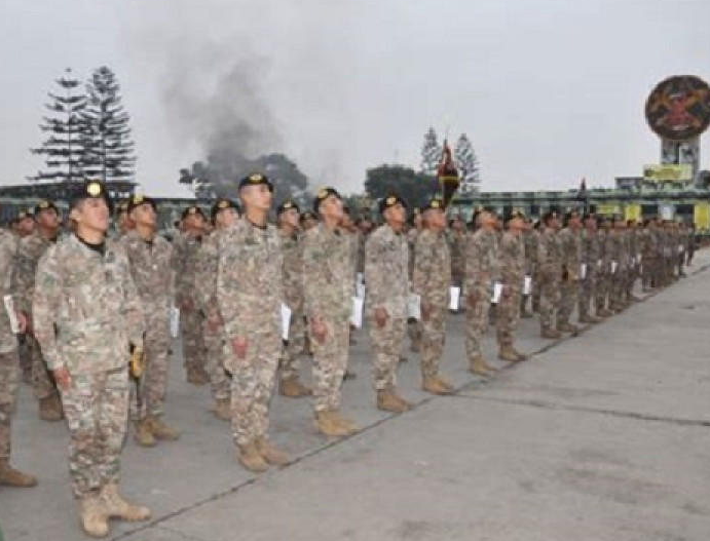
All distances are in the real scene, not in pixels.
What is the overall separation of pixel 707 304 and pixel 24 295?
13195mm

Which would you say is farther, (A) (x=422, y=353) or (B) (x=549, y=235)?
(B) (x=549, y=235)

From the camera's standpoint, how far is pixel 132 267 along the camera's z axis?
5744 mm

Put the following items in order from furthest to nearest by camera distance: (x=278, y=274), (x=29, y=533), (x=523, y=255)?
1. (x=523, y=255)
2. (x=278, y=274)
3. (x=29, y=533)

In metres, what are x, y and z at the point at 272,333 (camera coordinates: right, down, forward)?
(-0.54, 0.41, 4.84)

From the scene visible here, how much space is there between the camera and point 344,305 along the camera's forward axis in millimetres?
5678

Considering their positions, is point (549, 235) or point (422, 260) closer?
point (422, 260)

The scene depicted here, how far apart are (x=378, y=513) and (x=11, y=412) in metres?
2.29

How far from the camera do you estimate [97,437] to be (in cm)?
380

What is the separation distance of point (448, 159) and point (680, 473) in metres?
9.68

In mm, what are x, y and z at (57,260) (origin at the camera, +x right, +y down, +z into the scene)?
(-1561, -54, 3794)

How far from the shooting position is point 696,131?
3769 cm

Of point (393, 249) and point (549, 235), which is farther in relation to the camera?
point (549, 235)

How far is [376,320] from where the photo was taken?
20.2 feet

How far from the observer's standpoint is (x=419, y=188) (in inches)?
2868

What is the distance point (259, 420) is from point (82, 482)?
1.32 m

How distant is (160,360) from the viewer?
18.1 feet

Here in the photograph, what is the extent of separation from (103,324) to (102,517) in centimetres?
100

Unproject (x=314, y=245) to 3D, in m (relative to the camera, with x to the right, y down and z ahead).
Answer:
(-0.31, -0.19, 5.77)

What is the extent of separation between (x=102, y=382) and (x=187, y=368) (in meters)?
3.85

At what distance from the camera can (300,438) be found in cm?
557

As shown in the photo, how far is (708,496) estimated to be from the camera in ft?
14.8

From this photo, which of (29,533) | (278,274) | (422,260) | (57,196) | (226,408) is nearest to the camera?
(29,533)
